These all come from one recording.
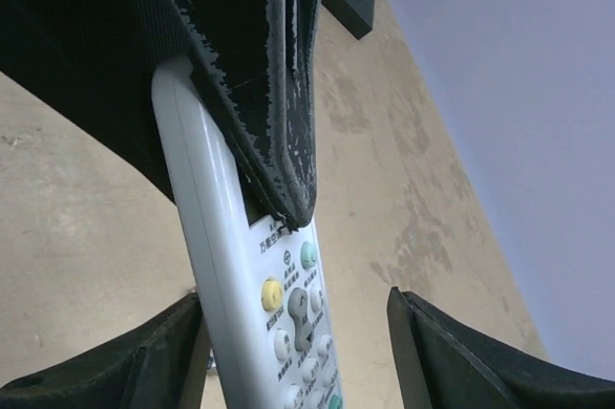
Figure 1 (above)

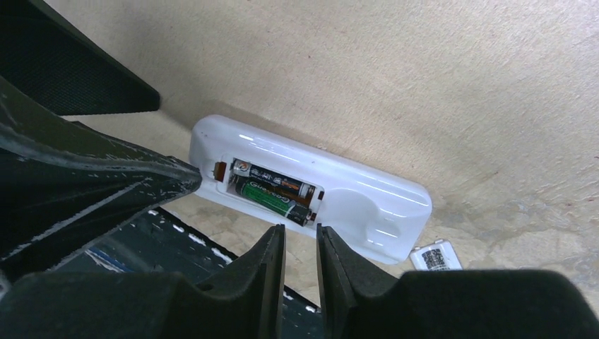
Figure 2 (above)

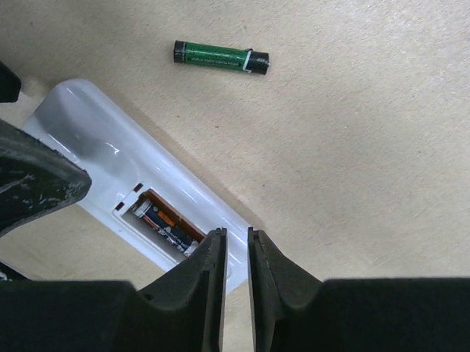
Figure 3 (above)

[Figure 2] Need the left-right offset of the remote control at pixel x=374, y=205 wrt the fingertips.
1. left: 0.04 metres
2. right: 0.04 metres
2
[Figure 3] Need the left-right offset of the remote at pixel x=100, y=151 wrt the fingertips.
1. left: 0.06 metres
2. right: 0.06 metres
1
